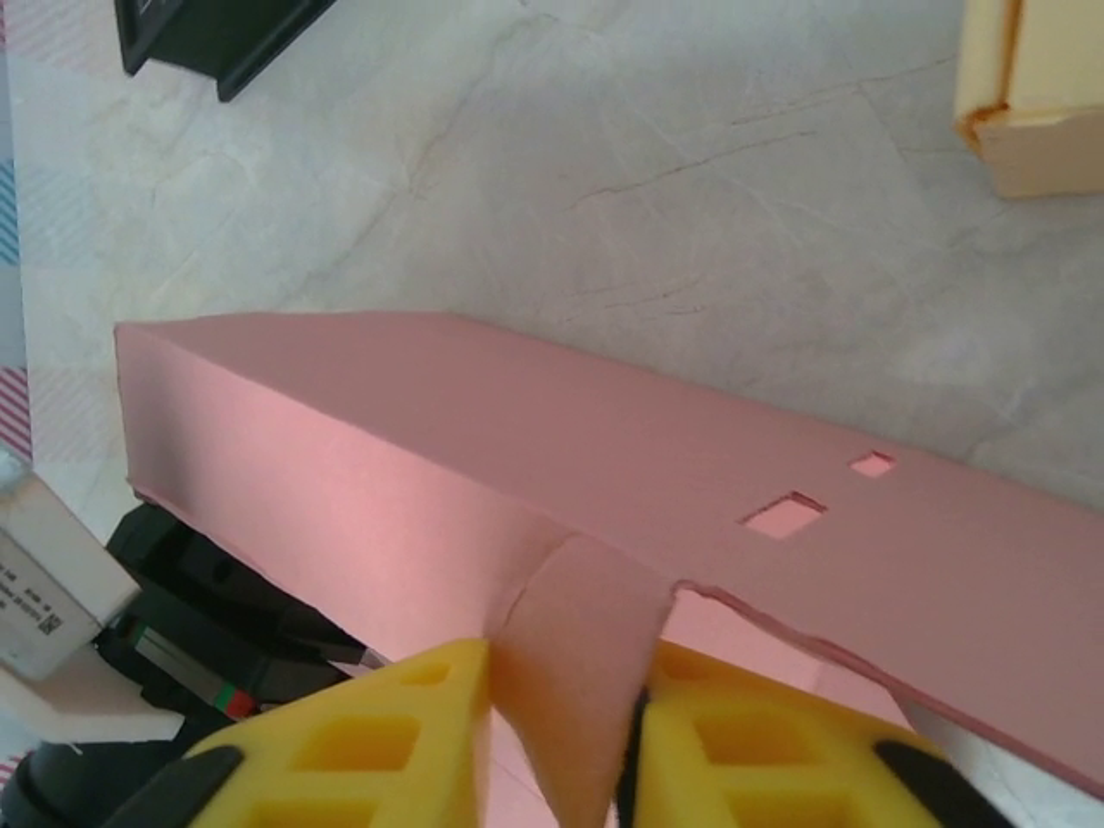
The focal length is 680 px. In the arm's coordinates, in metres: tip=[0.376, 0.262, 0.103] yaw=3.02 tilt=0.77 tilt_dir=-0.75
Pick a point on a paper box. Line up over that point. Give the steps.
Paper box: at (1028, 102)
Going straight down, the gripper lands at: (554, 672)
Gap right in the picture: about 0.050 m
Gap up in the picture: about 0.078 m
Picture right, in the arm's axes = (cos(yaw), sin(yaw)) = (cos(3.02), sin(3.02)) = (-0.993, 0.121)
Picture up, in the arm's axes = (-sin(yaw), cos(yaw)) = (-0.121, -0.993)
Move = gap right * picture right + gap up * picture up = 0.050 * (-0.993, 0.121) + 0.078 * (-0.121, -0.993) = (-0.059, -0.071) m
Target = tip + move = (0.376, 0.262) + (-0.059, -0.071) = (0.317, 0.191) m
Length of the move = sqrt((-0.059)^2 + (-0.071)^2) = 0.092 m
Lined up before moving (within 0.02 m)? 0.092 >= 0.02, so no
